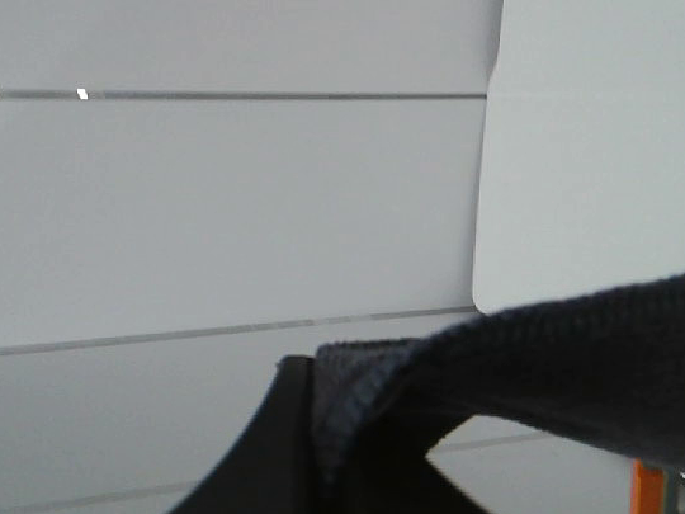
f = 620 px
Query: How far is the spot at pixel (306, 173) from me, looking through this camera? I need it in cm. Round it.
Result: The spot at pixel (306, 173) lies at roughly 88 centimetres from the camera.
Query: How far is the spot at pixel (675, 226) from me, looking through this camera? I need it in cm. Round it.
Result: The spot at pixel (675, 226) lies at roughly 69 centimetres from the camera.
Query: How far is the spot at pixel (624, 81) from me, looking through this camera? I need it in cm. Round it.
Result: The spot at pixel (624, 81) lies at roughly 75 centimetres from the camera.
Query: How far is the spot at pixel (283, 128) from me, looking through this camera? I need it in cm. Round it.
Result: The spot at pixel (283, 128) lies at roughly 86 centimetres from the camera.
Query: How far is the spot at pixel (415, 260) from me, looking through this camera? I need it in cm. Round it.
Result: The spot at pixel (415, 260) lies at roughly 97 centimetres from the camera.
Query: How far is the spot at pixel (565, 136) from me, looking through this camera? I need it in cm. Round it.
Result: The spot at pixel (565, 136) lies at roughly 85 centimetres from the camera.
